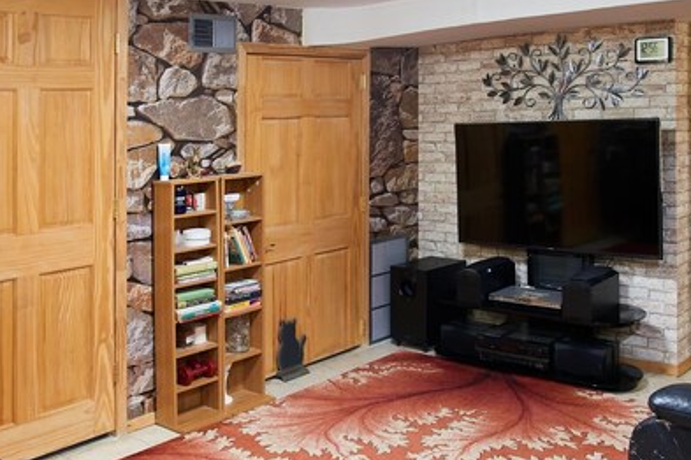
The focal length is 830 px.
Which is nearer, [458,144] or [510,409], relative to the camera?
[510,409]

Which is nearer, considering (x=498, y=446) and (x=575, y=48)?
(x=498, y=446)

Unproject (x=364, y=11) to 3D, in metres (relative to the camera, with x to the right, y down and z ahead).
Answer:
(0.11, -1.27, 4.85)

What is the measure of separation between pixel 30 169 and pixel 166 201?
655 mm

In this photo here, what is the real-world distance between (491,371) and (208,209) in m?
2.03

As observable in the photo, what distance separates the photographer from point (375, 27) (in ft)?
15.8

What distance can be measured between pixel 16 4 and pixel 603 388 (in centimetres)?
361

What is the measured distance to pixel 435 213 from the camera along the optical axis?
590 centimetres

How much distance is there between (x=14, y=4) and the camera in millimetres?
3668

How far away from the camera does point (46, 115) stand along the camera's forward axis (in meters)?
3.81

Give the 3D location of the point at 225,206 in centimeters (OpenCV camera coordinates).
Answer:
(-66, -13, 456)

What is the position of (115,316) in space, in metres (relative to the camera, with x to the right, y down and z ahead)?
(-1.15, 0.44, 4.13)

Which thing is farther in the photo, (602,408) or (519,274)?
(519,274)

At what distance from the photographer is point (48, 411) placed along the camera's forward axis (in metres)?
3.91

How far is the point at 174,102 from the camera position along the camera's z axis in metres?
4.32

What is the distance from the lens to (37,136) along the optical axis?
378 cm

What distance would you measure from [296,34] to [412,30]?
74cm

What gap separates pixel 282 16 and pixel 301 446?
2464 millimetres

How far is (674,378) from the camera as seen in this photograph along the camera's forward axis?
488cm

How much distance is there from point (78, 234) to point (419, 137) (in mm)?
2749

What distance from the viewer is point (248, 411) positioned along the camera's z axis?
14.6 ft
